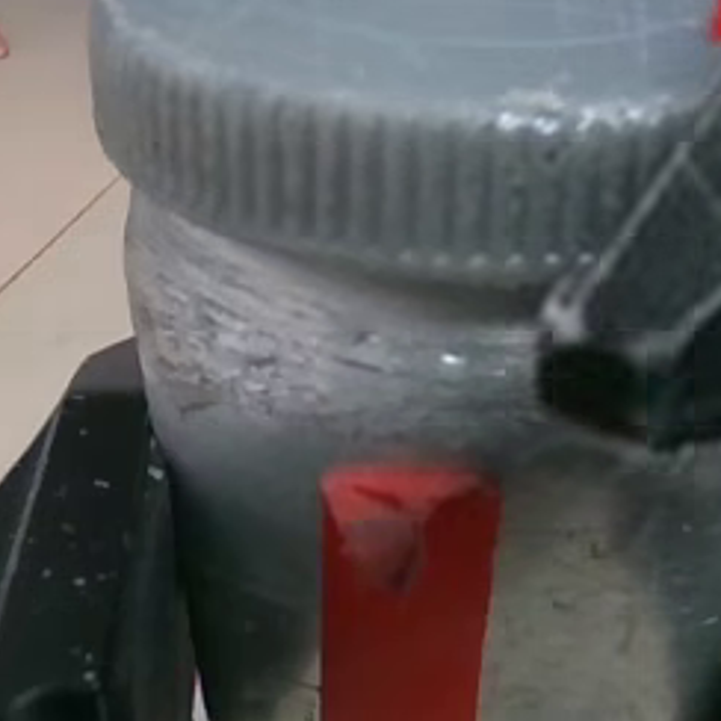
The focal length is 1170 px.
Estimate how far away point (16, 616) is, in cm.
6.2
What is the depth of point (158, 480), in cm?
7.2
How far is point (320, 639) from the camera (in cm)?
6.7
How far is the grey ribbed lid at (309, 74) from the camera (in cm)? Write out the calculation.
True size ≈ 3.1 cm
Opposite edges: (91, 57), (698, 106)
Apparent size = √((698 − 91)² + (106 − 57)²) = 609 px
Distance = focal length × true size / apparent size = 1170 × 3.1 / 609 = 6.0 cm
